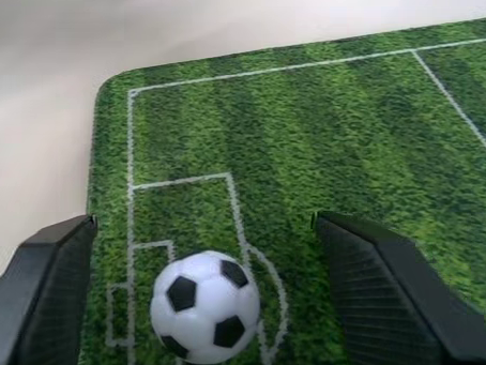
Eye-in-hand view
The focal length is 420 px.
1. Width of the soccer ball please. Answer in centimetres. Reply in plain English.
Just about 2.4 cm.
